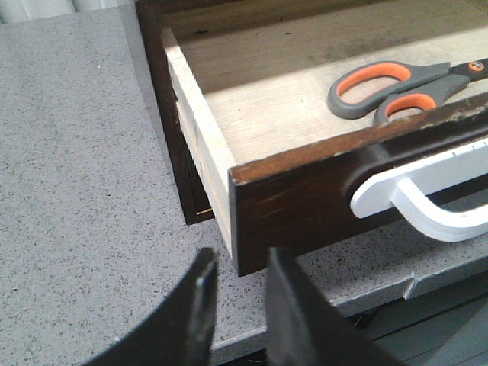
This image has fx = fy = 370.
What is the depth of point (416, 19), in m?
0.355
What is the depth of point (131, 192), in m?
0.384
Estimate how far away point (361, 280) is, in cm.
31.3
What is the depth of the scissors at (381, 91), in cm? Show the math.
True size ≈ 9.4 cm
Edges: (328, 93), (459, 90)
Size in pixels = √((459 - 328)² + (93 - 90)²) = 131 px
Distance from the camera = focal length · true size / size in pixels = 370 · 9.4 / 131 = 26.5 cm
